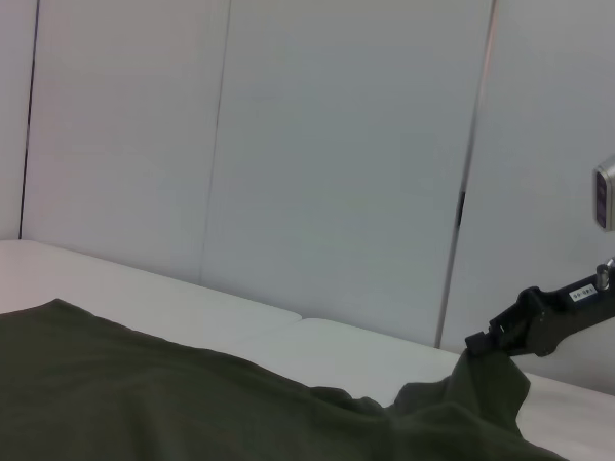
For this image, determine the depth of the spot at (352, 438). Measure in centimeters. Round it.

49 cm.

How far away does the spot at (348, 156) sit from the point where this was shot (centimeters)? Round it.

88 cm.

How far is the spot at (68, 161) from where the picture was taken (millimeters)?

1103 mm.

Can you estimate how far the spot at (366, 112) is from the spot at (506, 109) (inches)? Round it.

7 in.

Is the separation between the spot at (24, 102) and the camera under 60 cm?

No.

